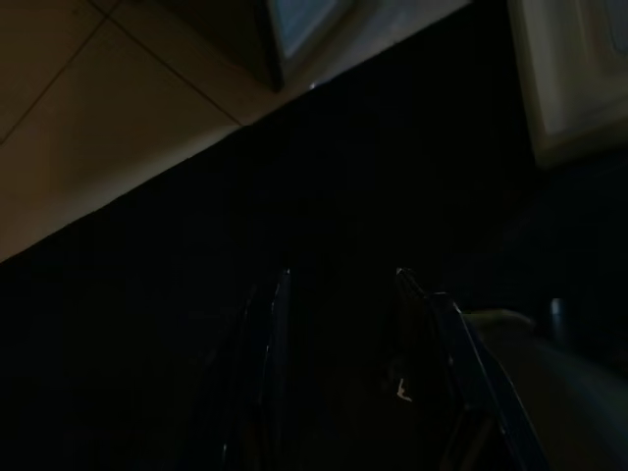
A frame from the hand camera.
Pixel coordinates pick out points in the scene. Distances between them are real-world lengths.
[request] Compute the norm of the vector from the point at (234,74) to the point at (269,59).
[reply] 140 millimetres
[request] Find the depth of the point at (437,15).
[reply] 618 millimetres
[request] What distance separates the point at (48,225) from the camera?
[reply] 626 millimetres
[request] How far into the scene is the point at (234,74), counting from the camera?
[reply] 616 millimetres
[request] Tell me the distance from the viewpoint to the point at (269,356).
[reply] 76 millimetres
[request] Could you estimate how far the point at (87,61) is from the camera?
[reply] 625 millimetres
[request] Need depth of the point at (81,218) from the camera.
[reply] 623 millimetres
